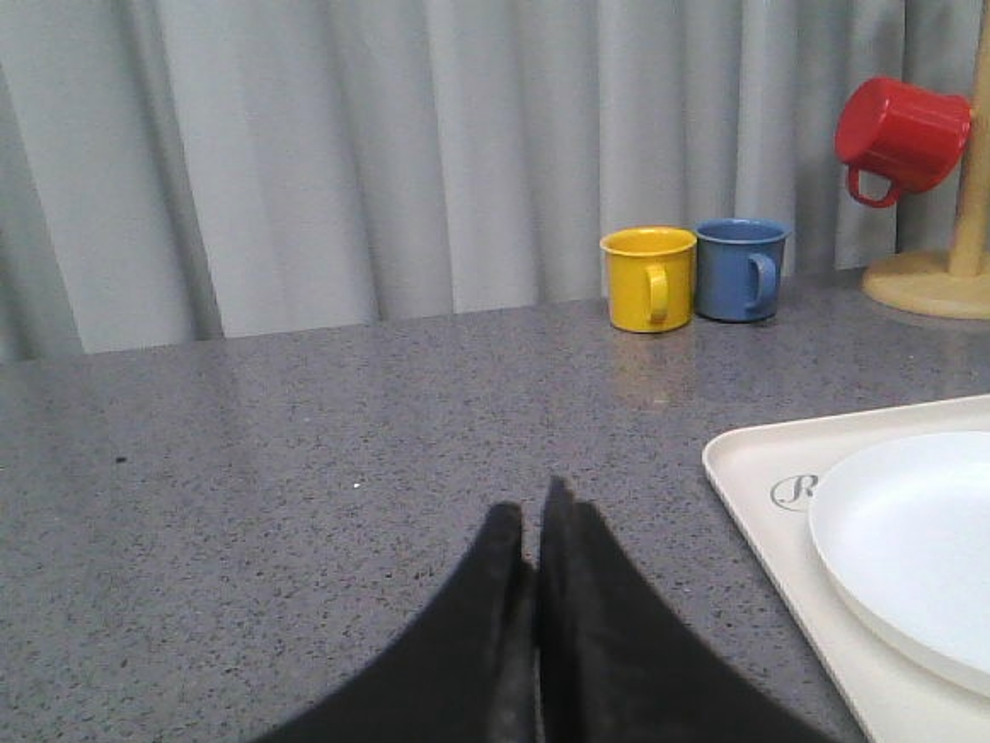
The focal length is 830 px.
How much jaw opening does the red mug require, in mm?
about 96 millimetres
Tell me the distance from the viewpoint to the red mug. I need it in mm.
about 614 millimetres
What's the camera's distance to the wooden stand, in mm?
about 659 millimetres
